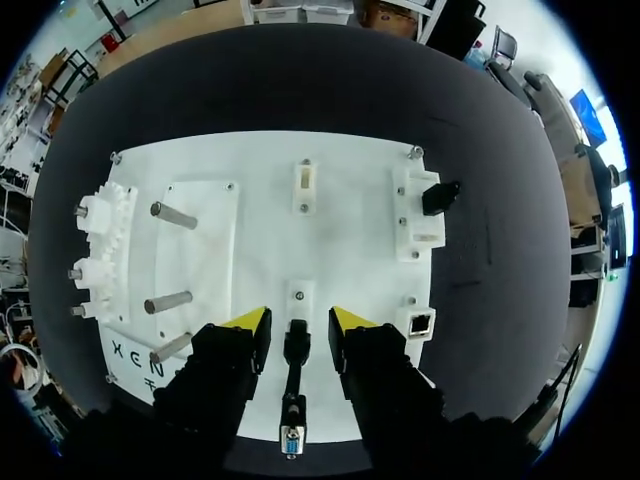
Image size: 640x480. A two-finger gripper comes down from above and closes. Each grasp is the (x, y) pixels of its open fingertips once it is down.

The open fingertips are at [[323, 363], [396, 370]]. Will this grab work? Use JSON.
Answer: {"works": false, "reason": "misses"}

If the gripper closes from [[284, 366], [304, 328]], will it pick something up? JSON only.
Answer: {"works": false, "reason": "too_narrow"}

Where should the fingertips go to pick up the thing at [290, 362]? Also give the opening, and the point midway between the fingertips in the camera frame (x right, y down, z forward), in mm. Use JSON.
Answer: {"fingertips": [[267, 343], [324, 350]], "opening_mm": 36, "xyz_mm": [-8, 70, 117]}

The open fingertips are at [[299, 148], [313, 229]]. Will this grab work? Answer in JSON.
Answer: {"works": true}

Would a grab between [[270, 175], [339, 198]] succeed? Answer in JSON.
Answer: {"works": true}

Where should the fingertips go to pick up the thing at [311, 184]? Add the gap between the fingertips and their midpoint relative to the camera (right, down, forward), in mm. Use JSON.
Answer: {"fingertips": [[278, 185], [332, 188]], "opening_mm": 36, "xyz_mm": [-2, -31, 136]}

